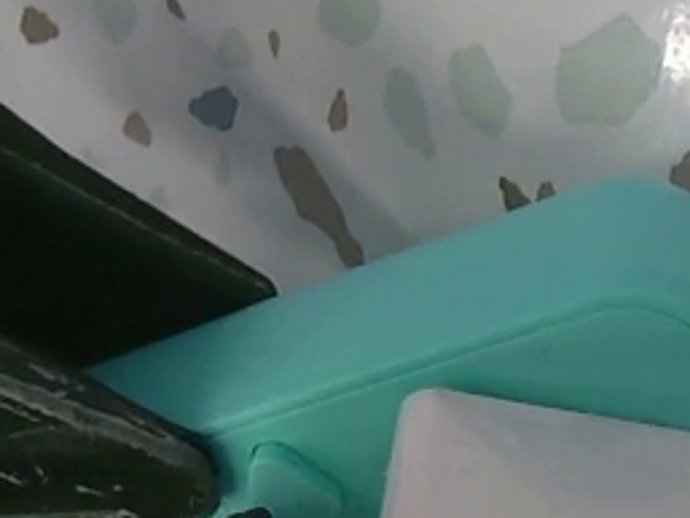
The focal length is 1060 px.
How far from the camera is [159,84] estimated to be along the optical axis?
0.25 metres

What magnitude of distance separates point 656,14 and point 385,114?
0.198 ft

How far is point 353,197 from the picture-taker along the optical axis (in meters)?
0.22

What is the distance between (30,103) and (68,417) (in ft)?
0.53

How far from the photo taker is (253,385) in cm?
14.8

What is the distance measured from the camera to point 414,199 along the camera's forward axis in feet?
0.68

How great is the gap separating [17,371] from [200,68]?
0.11 meters

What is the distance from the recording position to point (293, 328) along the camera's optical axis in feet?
0.50

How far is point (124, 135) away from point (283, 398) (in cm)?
13.7

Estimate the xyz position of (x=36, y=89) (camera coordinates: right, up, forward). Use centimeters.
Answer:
(-7.3, 4.0, 28.7)

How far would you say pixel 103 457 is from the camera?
0.481ft

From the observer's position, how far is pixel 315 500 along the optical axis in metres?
0.15

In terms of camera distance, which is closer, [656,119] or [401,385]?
[401,385]

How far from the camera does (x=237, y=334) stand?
161 mm

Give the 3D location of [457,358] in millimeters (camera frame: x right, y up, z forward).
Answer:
(14, -12, 132)

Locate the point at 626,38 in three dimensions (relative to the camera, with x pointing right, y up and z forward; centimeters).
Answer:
(4.4, 3.4, 16.5)

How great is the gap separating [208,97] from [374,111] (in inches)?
1.89

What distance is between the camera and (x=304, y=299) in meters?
0.16

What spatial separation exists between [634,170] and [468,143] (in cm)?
3.4
